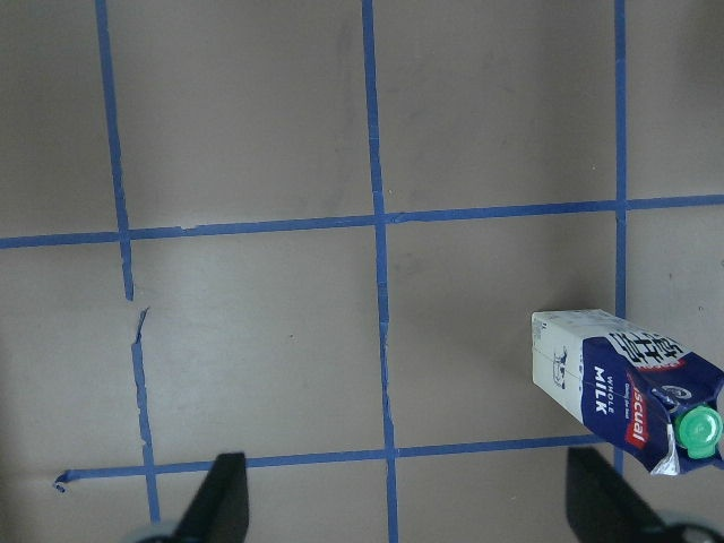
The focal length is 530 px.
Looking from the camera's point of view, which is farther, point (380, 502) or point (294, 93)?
point (380, 502)

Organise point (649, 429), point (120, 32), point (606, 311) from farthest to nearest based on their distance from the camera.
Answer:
point (606, 311) > point (120, 32) > point (649, 429)

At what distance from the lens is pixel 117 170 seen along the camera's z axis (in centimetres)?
49.4

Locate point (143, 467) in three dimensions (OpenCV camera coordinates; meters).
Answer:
(-0.224, 0.199, 0.532)

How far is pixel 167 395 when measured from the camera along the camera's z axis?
1.717 ft

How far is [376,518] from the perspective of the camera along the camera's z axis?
1.794ft

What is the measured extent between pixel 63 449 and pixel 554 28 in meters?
0.630

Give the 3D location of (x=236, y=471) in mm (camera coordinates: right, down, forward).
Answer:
(-33, 51, 134)

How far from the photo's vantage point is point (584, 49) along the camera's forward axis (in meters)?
0.492

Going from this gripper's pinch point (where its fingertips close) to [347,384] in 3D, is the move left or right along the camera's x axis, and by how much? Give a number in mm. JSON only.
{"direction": "left", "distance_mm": 28}

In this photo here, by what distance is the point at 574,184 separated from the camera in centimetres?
50.9

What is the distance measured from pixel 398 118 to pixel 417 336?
0.696 feet

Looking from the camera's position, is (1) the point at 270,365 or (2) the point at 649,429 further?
(1) the point at 270,365

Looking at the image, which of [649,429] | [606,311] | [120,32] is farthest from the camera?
[606,311]

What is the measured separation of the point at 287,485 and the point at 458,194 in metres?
0.341

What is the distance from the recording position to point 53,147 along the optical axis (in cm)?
48.9

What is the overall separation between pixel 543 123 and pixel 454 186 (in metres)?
0.103

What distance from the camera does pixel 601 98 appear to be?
49.9 cm

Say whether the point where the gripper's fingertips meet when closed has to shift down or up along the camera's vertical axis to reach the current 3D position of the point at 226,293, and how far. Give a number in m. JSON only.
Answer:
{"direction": "up", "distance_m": 0.036}

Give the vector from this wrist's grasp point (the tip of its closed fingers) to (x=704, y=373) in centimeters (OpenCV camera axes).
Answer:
(22.1, 1.3, 19.9)

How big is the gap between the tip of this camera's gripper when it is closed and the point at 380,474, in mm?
410

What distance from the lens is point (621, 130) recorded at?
0.503 meters

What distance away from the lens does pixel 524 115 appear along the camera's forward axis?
499 mm

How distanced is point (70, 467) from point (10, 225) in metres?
0.248

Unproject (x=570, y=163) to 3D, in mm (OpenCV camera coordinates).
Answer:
(198, -104, 506)

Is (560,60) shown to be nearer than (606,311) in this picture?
Yes

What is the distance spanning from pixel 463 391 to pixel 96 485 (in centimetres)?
38.5
